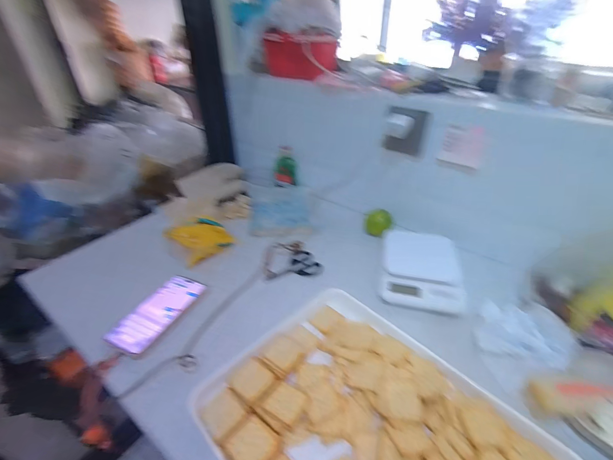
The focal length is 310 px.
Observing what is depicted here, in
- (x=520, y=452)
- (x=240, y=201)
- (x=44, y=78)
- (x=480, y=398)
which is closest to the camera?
(x=520, y=452)

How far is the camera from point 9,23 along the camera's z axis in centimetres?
127.2

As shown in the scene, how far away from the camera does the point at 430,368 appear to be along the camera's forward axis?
1.437 ft

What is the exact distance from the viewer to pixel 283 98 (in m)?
0.792

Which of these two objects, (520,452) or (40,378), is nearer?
(520,452)

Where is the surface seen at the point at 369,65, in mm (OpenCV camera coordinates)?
(142, -370, 694)

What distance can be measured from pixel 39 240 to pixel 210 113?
1.812 feet

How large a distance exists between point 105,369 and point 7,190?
414 millimetres

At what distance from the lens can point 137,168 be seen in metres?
0.898

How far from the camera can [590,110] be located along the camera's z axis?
19.66 inches

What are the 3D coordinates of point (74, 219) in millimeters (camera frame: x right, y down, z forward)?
(-631, -27, 837)

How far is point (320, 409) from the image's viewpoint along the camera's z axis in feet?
1.302

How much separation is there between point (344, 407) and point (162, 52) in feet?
8.116

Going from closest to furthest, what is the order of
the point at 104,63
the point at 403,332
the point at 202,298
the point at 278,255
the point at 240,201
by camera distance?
1. the point at 403,332
2. the point at 202,298
3. the point at 278,255
4. the point at 240,201
5. the point at 104,63

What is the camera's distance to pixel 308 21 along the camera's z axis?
68.3 centimetres

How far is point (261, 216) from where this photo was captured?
0.733m

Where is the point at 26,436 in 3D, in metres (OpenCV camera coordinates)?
(-1.113, 0.822, 1.222)

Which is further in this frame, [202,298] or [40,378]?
[40,378]

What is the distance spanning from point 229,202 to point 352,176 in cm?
31.6

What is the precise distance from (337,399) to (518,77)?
627mm

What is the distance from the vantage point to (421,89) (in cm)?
61.3

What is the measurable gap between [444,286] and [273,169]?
555 millimetres

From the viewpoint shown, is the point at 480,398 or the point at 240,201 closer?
the point at 480,398
